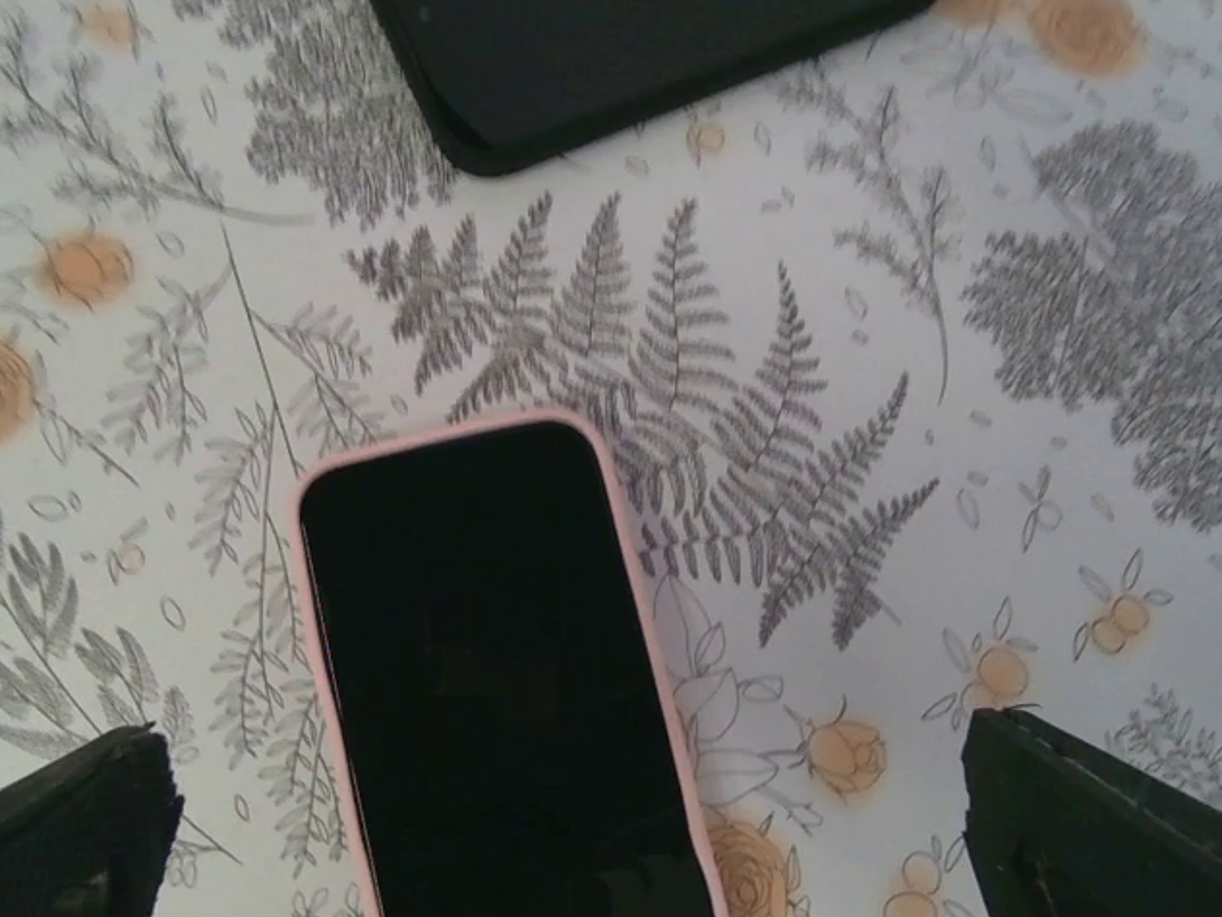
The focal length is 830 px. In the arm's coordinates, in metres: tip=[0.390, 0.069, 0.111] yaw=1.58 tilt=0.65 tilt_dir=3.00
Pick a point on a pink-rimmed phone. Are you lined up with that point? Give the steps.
Pink-rimmed phone: pixel (499, 678)
Going straight down, the gripper lands at: (533, 706)
Offset right in the image ≈ -0.008 m
Offset up in the image ≈ 0.006 m
Image right, in the arm's axes = (cos(yaw), sin(yaw)) = (cos(1.58), sin(1.58)) = (-0.009, 1.000)
Image up, in the arm's axes = (-sin(yaw), cos(yaw)) = (-1.000, -0.009)
Move = offset right × image right + offset up × image up = -0.008 × (-0.009, 1.000) + 0.006 × (-1.000, -0.009) = (-0.006, -0.008) m
Goal = tip + move = (0.390, 0.069) + (-0.006, -0.008) = (0.384, 0.061) m
Length of the move = √((-0.006)² + (-0.008)²) = 0.010 m
Lined up (within 0.02 m)? 0.010 < 0.02, so yes
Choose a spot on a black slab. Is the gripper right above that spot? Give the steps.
Black slab: pixel (627, 66)
Going straight down, the gripper lands at: (533, 706)
Offset right in the image ≈ 0.023 m
Offset up in the image ≈ 0.159 m
Image right, in the arm's axes = (cos(yaw), sin(yaw)) = (cos(1.58), sin(1.58)) = (-0.009, 1.000)
Image up, in the arm's axes = (-sin(yaw), cos(yaw)) = (-1.000, -0.009)
Move = offset right × image right + offset up × image up = 0.023 × (-0.009, 1.000) + 0.159 × (-1.000, -0.009) = (-0.159, 0.022) m
Goal = tip + move = (0.390, 0.069) + (-0.159, 0.022) = (0.231, 0.091) m
Length of the move = √((-0.159)² + 0.022²) = 0.161 m
Lined up (within 0.02 m)? 0.161 ≥ 0.02, so no
